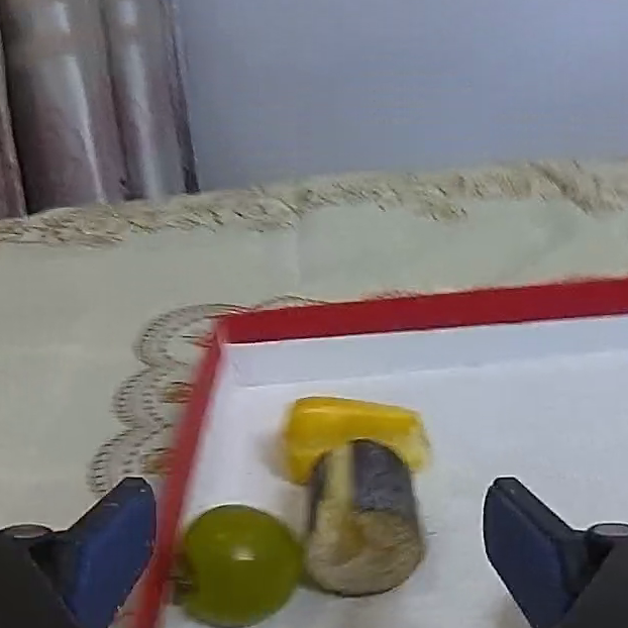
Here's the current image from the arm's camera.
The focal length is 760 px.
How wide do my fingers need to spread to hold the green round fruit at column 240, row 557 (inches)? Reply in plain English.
The breadth of the green round fruit at column 240, row 557 is about 1.3 in.
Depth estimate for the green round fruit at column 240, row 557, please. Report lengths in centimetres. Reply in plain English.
The range from the camera to the green round fruit at column 240, row 557 is 19.1 cm.
